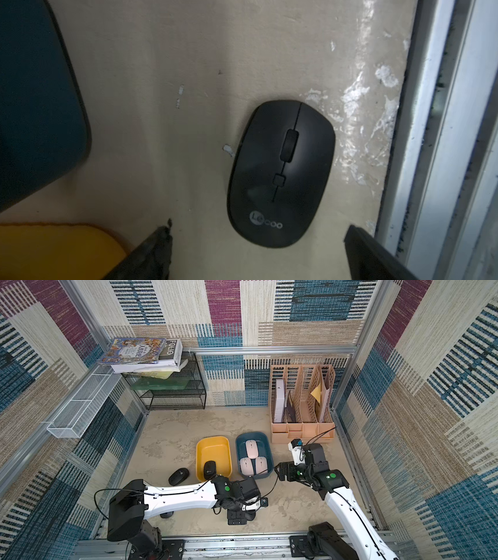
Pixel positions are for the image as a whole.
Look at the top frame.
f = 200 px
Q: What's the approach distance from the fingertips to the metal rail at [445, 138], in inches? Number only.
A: 1.6
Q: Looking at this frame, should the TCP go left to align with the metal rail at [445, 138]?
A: no
